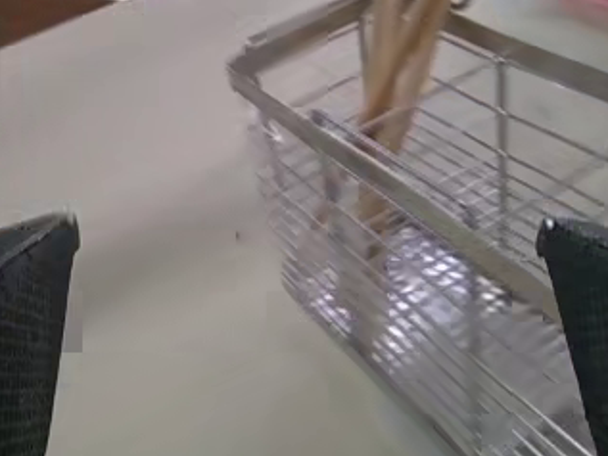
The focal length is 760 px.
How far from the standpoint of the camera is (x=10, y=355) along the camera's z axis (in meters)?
0.072

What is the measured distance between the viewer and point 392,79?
32.6 centimetres

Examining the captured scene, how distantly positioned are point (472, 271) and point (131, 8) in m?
0.566

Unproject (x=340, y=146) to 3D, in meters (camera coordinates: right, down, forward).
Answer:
(0.012, -0.028, 0.262)

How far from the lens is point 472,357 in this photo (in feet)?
0.790

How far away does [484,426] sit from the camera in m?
0.278

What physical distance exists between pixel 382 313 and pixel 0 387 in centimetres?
25.8

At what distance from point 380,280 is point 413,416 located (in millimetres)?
63

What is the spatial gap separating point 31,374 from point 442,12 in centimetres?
25.2

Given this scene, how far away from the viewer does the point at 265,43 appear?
29.9 cm

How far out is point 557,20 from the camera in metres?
0.573

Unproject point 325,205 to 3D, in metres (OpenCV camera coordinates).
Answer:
(0.008, -0.009, 0.308)

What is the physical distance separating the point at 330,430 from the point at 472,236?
0.490 ft

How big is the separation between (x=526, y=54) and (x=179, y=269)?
214 millimetres

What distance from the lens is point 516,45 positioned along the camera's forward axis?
0.292 metres

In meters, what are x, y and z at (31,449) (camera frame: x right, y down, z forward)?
(-0.028, 0.023, 0.077)

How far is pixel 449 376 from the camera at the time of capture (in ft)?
0.950

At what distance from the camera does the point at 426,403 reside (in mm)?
313
